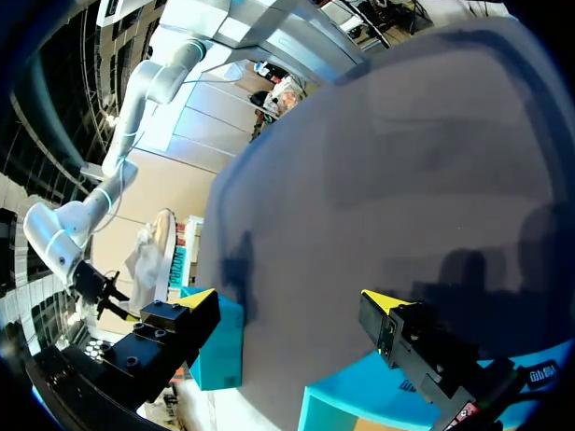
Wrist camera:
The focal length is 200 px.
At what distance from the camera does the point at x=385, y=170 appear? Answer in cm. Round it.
I'd say 29 cm.

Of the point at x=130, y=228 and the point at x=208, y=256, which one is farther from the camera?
The point at x=130, y=228 lies farther out.

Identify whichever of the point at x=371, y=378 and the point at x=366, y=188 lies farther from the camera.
The point at x=366, y=188, by depth.

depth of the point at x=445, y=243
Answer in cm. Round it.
Maybe 19 cm.

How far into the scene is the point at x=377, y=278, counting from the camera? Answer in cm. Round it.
Looks like 26 cm.

